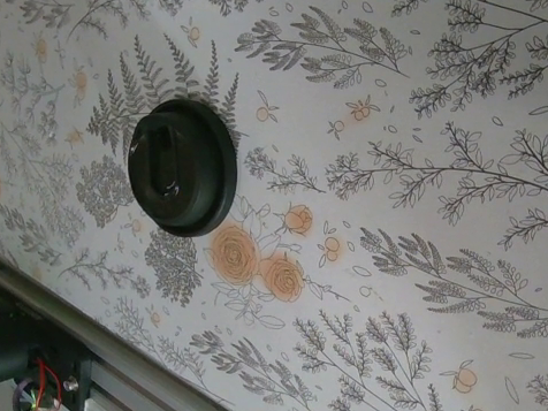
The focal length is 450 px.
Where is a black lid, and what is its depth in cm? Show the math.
Pixel: (181, 162)
Edge pixels: (182, 99), (182, 235)
Size in pixels = 235 − 99 = 136 px
Physical size ≈ 8.7 cm
Depth = focal length × physical size ÷ size in pixels = 450 × 8.7 ÷ 136 = 28.8 cm
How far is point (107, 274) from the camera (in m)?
0.37
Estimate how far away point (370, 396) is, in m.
0.26
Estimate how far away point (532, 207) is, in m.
0.20
